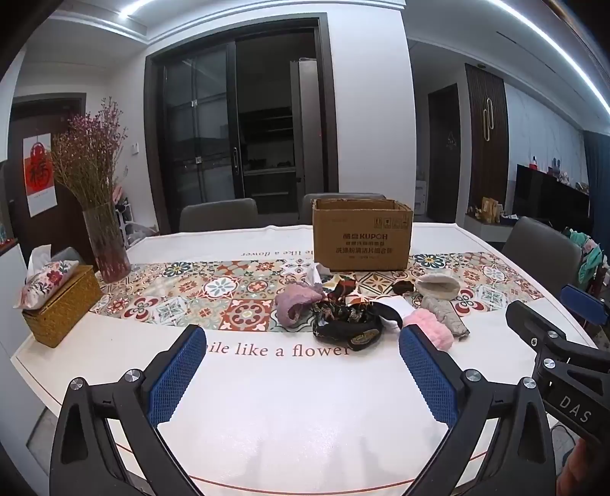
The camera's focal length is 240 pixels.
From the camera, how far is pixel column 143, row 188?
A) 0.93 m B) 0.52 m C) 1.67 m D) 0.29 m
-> C
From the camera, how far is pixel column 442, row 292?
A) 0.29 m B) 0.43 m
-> B
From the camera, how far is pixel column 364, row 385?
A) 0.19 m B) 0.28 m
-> B
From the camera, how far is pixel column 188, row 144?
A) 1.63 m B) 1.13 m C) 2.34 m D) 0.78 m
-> A
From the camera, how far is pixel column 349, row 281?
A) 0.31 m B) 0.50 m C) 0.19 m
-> B
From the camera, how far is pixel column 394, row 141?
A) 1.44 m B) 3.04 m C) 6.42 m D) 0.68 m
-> A
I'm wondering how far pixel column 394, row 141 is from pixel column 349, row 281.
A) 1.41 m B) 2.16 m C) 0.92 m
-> A
